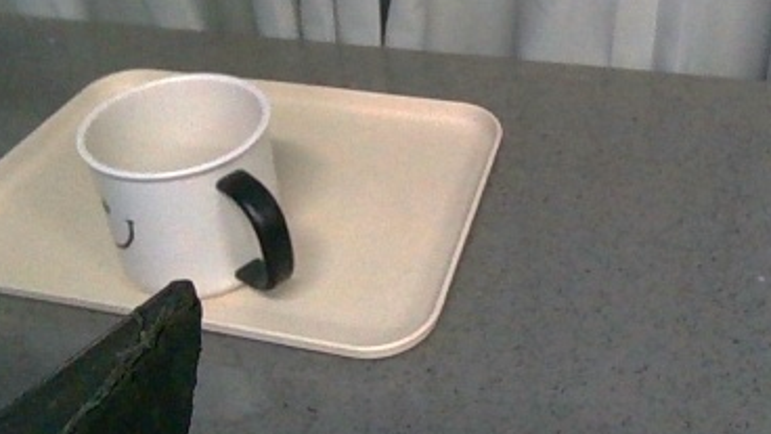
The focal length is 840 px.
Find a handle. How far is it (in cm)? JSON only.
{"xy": [260, 229], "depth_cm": 39.3}
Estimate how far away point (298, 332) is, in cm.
41.6
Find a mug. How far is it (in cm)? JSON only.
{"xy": [181, 181], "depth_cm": 38.3}
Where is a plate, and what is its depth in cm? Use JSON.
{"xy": [394, 219], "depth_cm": 49.3}
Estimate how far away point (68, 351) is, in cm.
40.8
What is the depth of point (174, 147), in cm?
45.7
